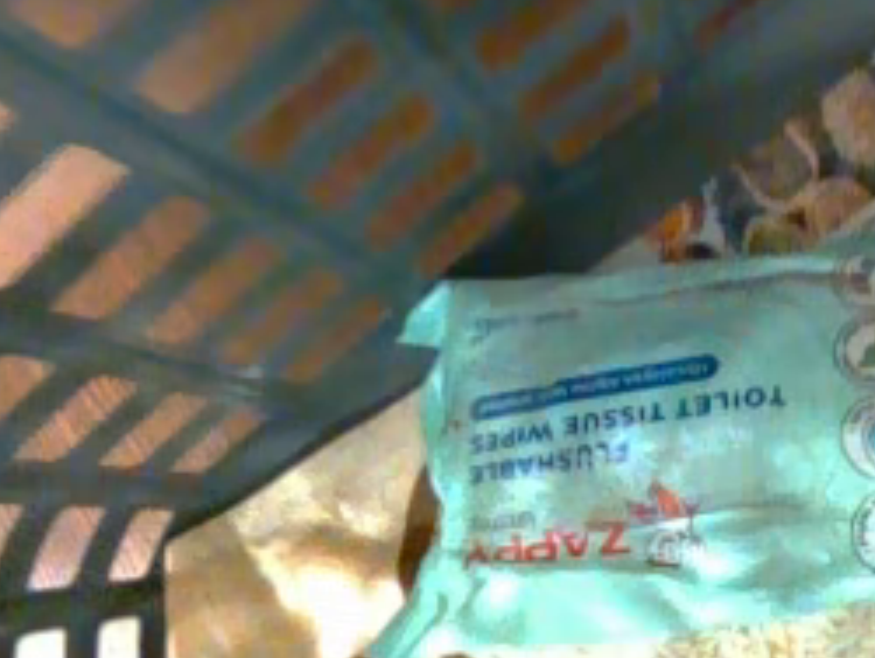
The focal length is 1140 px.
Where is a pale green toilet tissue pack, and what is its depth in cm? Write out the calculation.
Pixel: (729, 432)
Edge pixels: (702, 263), (710, 627)
Span in the image = sqrt((710 - 702)^2 + (627 - 263)^2) = 364 px
Physical span ≈ 6.5 cm
Depth = focal length * physical span / span in the image = 1140 * 6.5 / 364 = 20.4 cm
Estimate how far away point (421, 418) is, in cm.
24.1
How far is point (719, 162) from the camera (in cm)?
24.6
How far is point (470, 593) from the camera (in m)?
0.21
